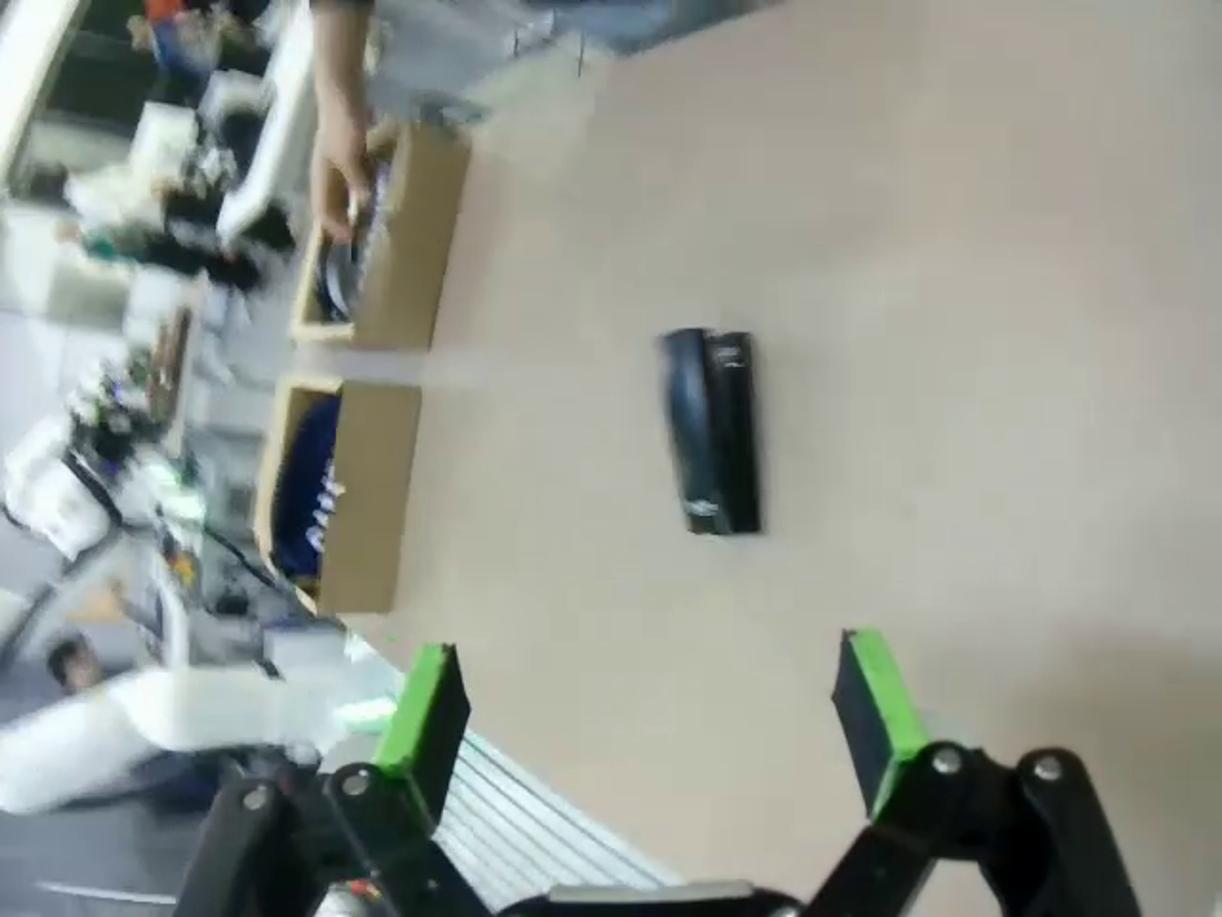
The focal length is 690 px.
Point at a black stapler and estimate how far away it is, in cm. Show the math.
Pixel: (711, 386)
Edge pixels: (706, 330), (716, 534)
Apparent size = √((716 - 706)² + (534 - 330)²) = 204 px
True size ≈ 11.2 cm
Depth = focal length · true size / apparent size = 690 · 11.2 / 204 = 37.9 cm
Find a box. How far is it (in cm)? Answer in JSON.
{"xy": [409, 247], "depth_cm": 64.5}
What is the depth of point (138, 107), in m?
4.124
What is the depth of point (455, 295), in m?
0.655
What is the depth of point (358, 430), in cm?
64.1
